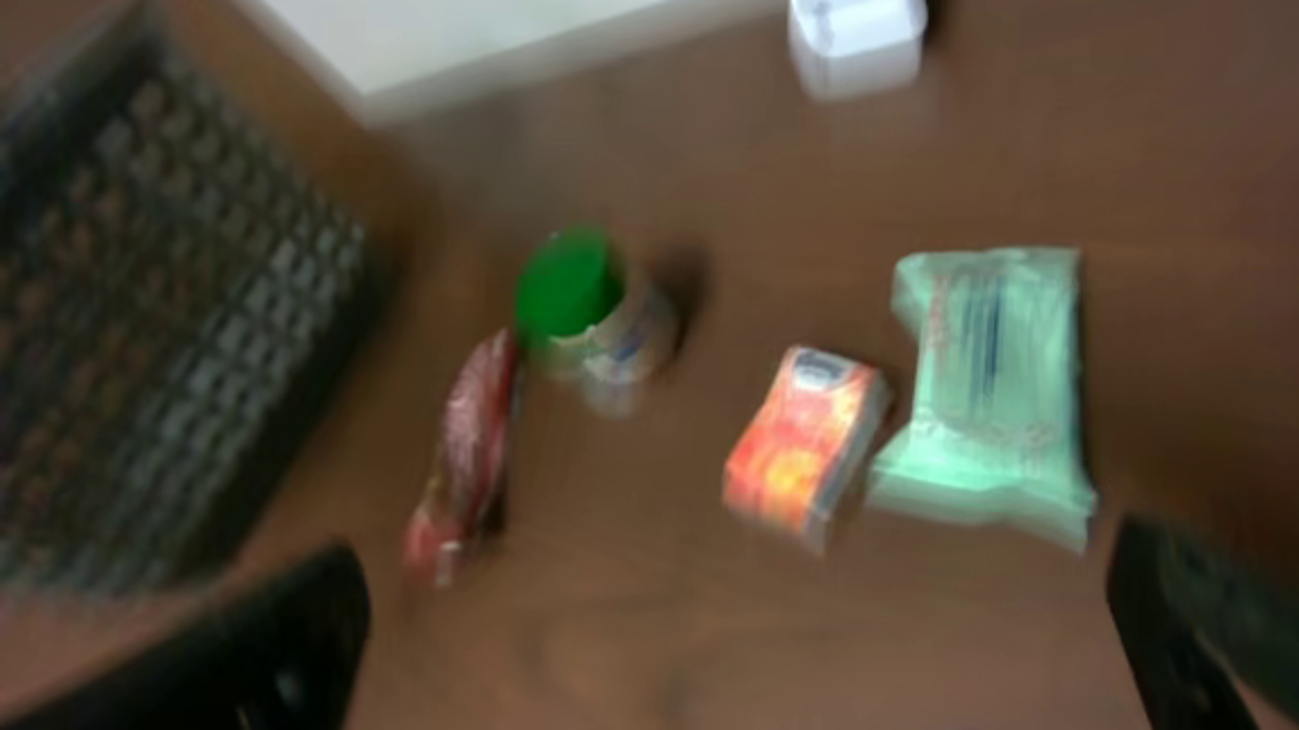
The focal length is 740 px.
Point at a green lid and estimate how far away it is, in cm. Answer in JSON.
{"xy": [569, 289], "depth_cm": 40.6}
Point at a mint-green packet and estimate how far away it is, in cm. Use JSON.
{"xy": [979, 465], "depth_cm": 29.9}
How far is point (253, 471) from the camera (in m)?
0.57
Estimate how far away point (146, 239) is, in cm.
50.2
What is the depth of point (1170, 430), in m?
0.29
